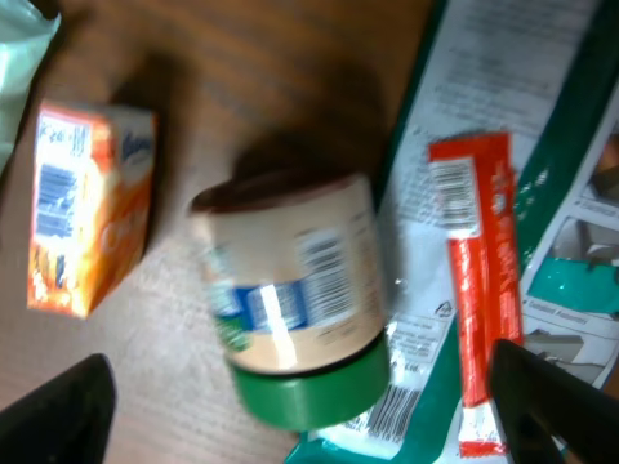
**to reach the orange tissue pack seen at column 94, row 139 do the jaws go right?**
nope

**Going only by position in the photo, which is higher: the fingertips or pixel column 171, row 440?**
the fingertips

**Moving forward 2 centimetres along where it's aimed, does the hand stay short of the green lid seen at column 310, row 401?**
yep

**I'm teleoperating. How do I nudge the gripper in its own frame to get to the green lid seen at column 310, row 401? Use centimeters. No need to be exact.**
1 centimetre right, 4 centimetres down, 3 centimetres forward

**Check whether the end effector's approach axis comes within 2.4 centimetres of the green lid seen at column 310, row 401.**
nope

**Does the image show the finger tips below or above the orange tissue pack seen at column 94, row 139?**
below

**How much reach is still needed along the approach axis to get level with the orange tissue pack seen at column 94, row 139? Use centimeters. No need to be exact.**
~6 centimetres

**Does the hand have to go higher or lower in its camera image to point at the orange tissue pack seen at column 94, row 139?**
up

